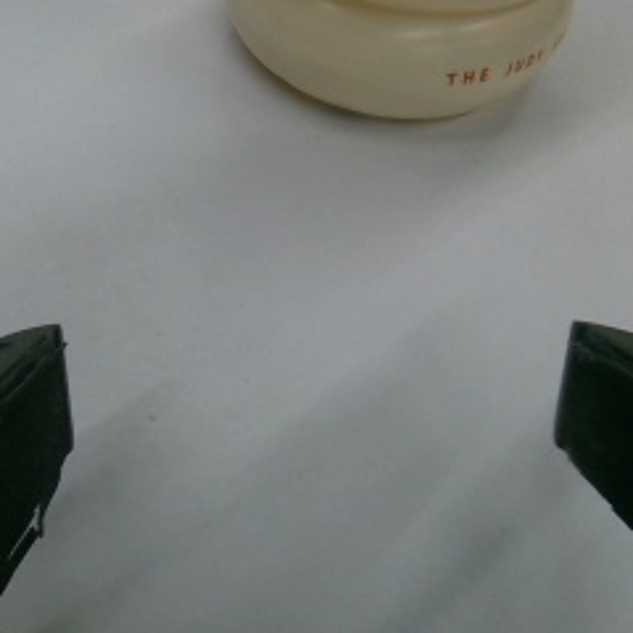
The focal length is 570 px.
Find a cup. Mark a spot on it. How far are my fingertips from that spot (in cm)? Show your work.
Where the fingertips would meet: at (302, 354), depth ≈ 11.4 cm
Cup: at (399, 51), depth ≈ 14.1 cm
Forward = object depth − fingertip depth = 14.1 − 11.4 = 2.7 cm
Right of the fingertips ≈ 2.7 cm
Down from the fingertips ≈ -7.3 cm
Straight-line distance = √(forward² + right² + down²) = √(2.7² + 2.7² + (-7.3)²) = 8.2 cm
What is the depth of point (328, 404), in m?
0.124
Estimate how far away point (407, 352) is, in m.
0.131
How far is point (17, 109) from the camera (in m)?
0.164
